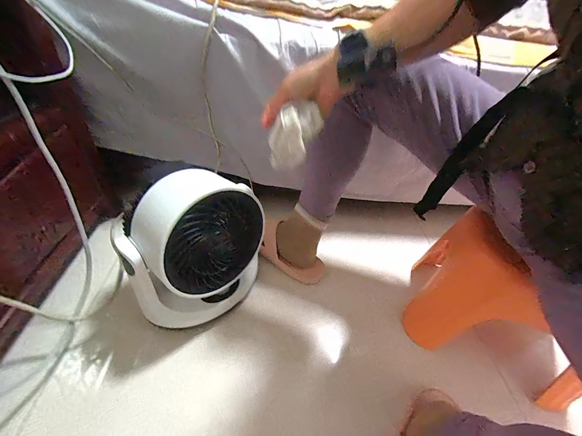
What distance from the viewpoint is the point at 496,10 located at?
31.8cm

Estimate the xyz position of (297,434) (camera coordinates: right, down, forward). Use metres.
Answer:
(0.011, 0.365, 0.459)

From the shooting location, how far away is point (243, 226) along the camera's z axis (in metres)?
0.473

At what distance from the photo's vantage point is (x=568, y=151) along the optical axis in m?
0.255

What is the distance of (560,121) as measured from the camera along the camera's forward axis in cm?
25.8

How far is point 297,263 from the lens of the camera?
0.666 meters

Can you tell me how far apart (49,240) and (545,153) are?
2.477ft

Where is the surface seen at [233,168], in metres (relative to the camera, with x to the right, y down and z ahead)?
(-0.152, -0.129, 0.712)

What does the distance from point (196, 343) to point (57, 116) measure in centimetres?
56.2

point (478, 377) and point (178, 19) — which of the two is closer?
point (178, 19)

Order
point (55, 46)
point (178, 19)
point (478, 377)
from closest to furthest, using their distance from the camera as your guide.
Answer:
point (55, 46) → point (178, 19) → point (478, 377)

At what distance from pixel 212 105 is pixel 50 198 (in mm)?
359

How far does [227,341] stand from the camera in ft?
1.710

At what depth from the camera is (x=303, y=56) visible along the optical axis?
57.4cm

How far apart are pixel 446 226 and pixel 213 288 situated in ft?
2.123

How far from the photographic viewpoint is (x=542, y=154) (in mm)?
269

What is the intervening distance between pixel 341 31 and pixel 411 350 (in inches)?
28.84

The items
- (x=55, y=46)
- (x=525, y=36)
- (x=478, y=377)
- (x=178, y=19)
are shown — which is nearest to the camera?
(x=55, y=46)

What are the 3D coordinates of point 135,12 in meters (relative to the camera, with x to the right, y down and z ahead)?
(-0.300, -0.396, 0.524)

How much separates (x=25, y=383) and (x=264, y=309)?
0.404m

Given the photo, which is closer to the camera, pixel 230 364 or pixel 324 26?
pixel 230 364

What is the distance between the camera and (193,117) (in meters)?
0.687

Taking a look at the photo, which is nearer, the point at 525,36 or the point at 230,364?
the point at 230,364
